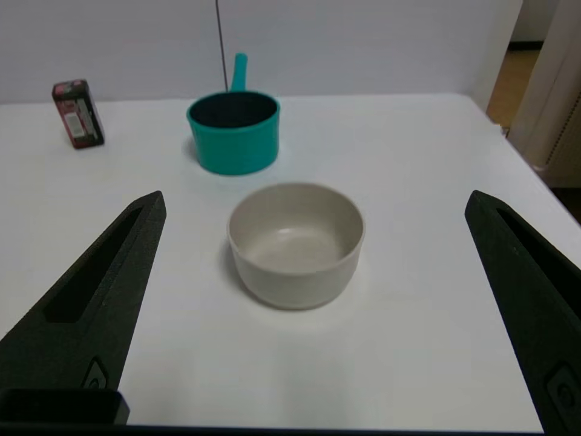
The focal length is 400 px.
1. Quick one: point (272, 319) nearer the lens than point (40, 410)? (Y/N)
N
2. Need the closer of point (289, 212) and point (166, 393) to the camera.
It looks like point (166, 393) is nearer.
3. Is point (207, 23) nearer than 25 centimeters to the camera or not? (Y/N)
N
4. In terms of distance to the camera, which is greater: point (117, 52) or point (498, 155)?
Point (117, 52) sits farther back.
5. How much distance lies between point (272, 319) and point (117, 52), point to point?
Straight line: 49.7 centimeters.
